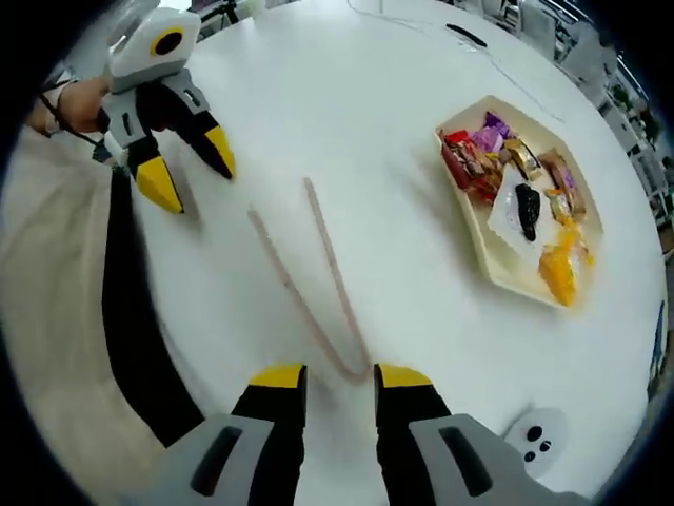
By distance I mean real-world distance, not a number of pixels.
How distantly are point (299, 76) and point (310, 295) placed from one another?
10.30 inches

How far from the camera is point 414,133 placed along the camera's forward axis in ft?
0.561

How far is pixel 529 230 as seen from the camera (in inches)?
4.38

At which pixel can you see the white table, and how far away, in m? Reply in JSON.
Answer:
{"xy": [348, 95], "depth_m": 0.188}

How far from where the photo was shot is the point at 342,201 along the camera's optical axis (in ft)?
0.533

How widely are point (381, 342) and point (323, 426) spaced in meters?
0.078

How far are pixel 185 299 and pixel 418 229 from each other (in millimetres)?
199

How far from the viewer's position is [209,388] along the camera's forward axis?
0.141 m

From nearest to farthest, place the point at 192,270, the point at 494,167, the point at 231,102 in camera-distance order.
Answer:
the point at 494,167, the point at 192,270, the point at 231,102

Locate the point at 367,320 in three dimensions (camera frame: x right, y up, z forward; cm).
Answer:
(1.7, -4.0, 14.4)

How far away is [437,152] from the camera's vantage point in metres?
0.165

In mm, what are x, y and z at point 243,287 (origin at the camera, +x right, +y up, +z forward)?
(-73, -19, 156)

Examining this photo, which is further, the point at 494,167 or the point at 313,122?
the point at 313,122

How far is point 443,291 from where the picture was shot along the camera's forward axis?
5.65 inches

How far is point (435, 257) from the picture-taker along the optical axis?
14.9 cm

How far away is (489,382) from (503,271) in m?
0.086

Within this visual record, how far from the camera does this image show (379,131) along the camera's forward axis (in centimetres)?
17.4

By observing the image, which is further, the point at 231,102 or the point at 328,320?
the point at 231,102
